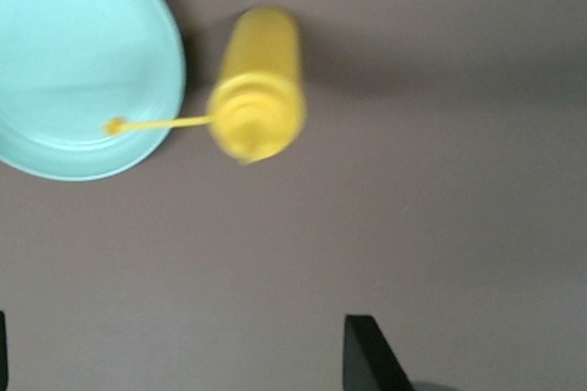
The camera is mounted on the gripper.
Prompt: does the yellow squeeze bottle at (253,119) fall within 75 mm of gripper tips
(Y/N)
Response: N

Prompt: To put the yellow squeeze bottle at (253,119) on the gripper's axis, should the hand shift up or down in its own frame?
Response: up

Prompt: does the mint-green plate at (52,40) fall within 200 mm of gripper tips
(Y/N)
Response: N

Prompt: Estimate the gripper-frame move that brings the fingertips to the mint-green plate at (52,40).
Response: 114 mm left, 86 mm up, 288 mm forward

